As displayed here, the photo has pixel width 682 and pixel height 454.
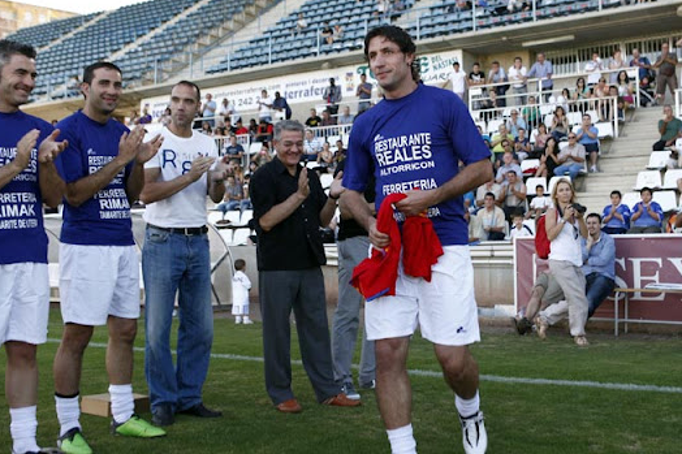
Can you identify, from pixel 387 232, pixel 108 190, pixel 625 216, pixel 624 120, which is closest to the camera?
pixel 387 232

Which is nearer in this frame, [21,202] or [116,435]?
[21,202]

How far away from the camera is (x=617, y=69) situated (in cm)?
1882

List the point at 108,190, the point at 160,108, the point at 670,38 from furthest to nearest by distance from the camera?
the point at 160,108
the point at 670,38
the point at 108,190

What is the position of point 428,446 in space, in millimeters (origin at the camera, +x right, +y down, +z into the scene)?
(503, 1259, 4663)

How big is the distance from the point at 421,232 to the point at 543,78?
52.8ft

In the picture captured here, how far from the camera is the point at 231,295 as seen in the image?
15073mm

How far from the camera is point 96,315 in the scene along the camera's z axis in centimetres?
480

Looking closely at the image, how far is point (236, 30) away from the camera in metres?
34.9

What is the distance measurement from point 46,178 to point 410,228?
6.51 ft

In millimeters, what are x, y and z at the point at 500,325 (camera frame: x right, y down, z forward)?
(2314, 1436, 11836)

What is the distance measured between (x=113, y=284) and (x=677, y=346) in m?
7.06

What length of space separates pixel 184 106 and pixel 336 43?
72.6ft

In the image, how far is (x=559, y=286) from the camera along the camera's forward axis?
35.5 feet

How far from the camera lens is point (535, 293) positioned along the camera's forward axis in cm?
1094

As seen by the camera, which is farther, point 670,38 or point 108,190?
point 670,38

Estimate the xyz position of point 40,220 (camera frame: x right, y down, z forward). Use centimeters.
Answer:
(-164, -4, 446)

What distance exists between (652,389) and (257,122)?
19794 millimetres

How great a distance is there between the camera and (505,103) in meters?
20.3

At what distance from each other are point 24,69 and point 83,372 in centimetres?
401

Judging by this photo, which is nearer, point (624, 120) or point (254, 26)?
point (624, 120)

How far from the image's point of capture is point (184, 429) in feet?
17.1

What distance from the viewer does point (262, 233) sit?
20.3 feet
